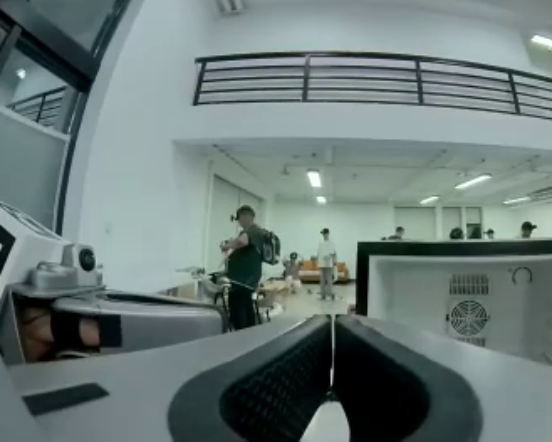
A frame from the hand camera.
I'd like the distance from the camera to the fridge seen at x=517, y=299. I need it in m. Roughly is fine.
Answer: 0.4
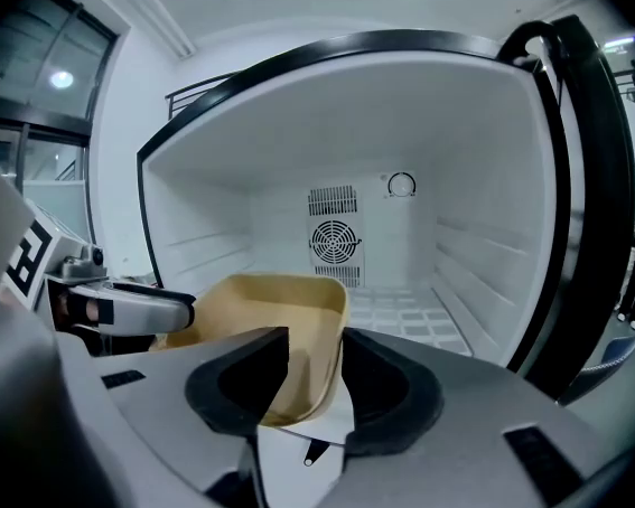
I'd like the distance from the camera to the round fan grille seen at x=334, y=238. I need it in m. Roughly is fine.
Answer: 0.3
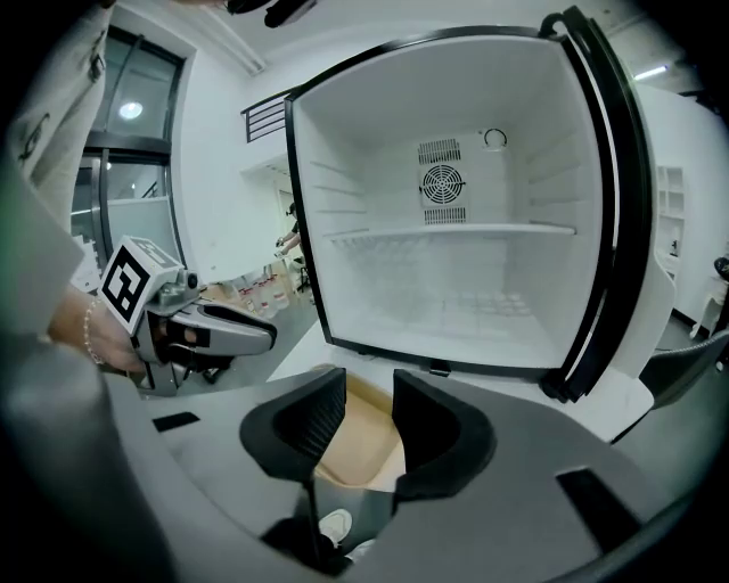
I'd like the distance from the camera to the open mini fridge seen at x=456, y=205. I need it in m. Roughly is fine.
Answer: 0.3
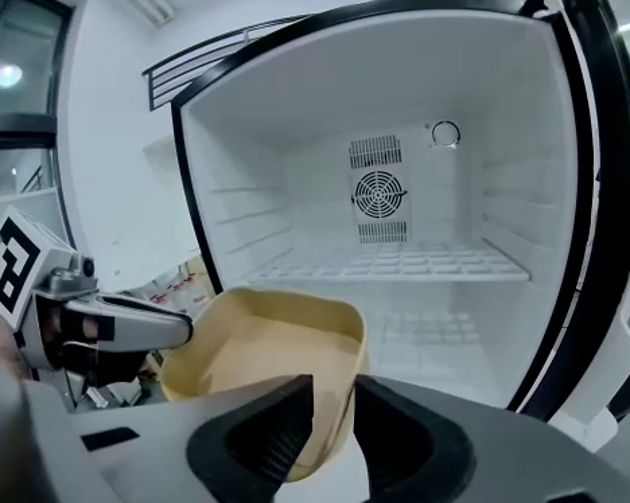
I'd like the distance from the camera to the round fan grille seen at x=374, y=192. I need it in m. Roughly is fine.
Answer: 0.3
